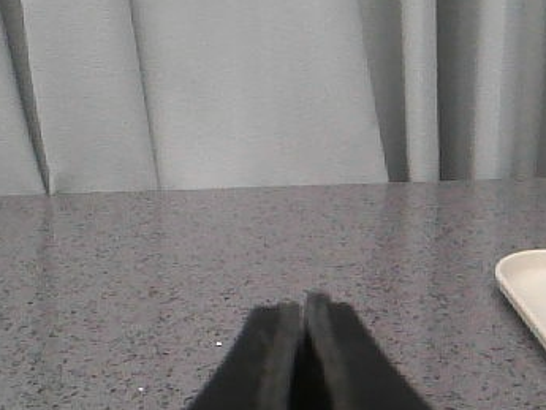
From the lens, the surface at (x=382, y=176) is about 64.6 centimeters away.
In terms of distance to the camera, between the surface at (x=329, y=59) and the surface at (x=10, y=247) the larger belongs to the surface at (x=329, y=59).
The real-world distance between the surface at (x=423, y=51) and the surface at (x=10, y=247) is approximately 34.1 centimeters.
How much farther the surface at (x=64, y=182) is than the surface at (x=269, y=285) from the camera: 19.5 centimeters.
